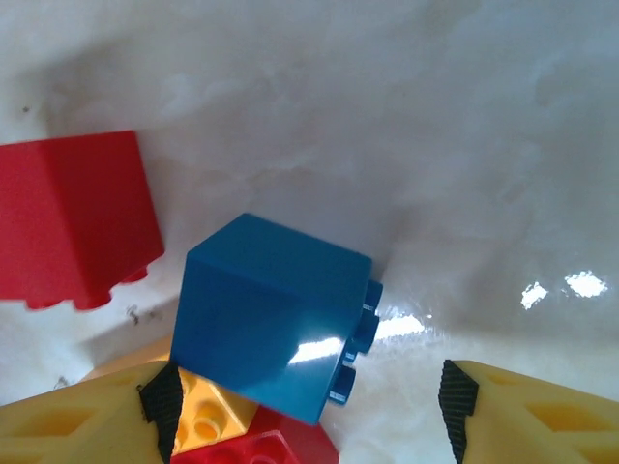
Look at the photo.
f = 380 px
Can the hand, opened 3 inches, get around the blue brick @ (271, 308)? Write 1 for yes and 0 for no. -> 1
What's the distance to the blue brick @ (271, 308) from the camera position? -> approximately 8.2 centimetres
